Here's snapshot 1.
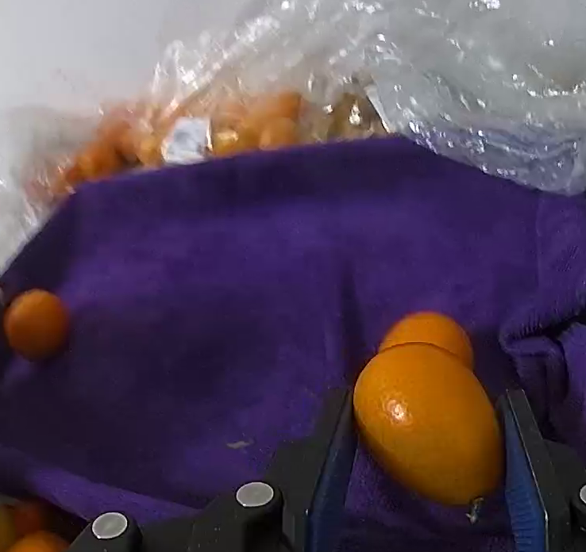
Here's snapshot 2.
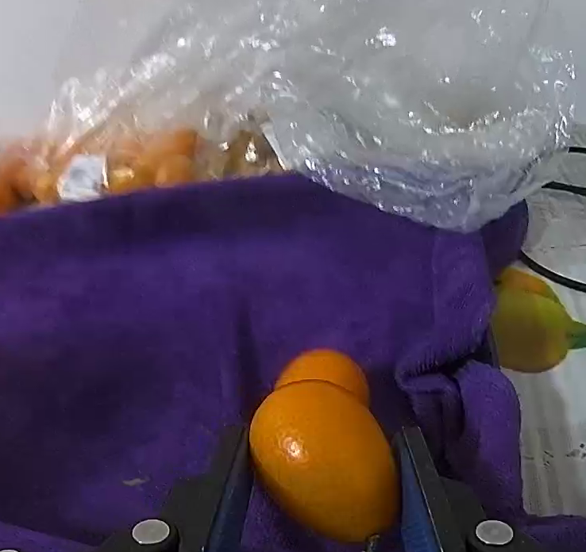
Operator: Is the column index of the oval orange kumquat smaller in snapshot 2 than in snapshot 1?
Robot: Yes
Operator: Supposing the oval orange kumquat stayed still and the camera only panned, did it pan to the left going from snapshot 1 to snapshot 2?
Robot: No
